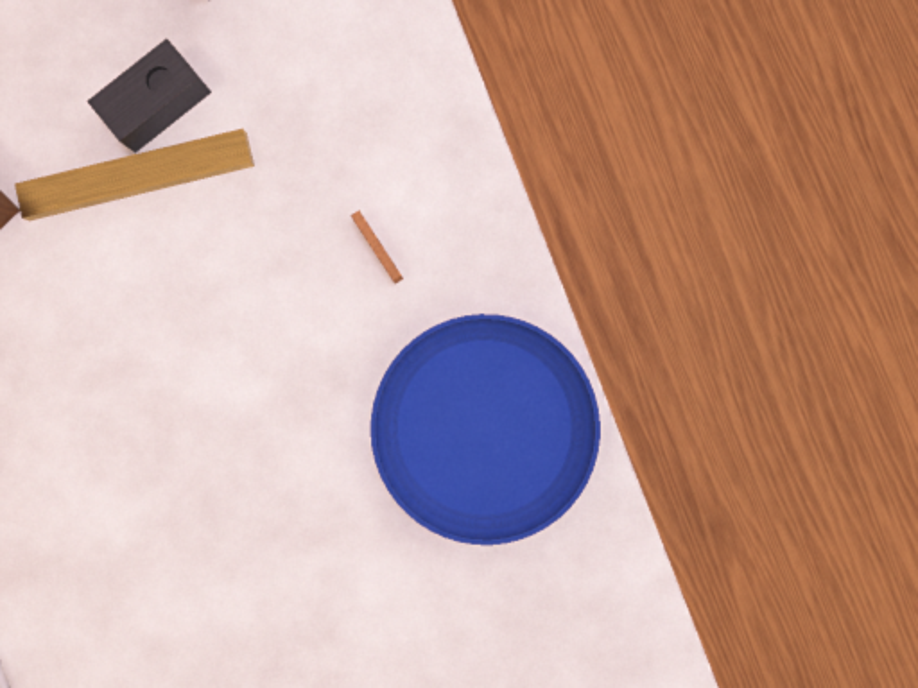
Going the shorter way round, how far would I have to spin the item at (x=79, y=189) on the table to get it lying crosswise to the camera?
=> about 14 deg
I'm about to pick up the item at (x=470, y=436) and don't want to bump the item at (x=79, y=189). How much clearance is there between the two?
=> about 161 millimetres
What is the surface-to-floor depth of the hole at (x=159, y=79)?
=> about 4 millimetres
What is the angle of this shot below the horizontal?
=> about 86 deg
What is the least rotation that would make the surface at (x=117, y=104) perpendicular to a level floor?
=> about 90 deg
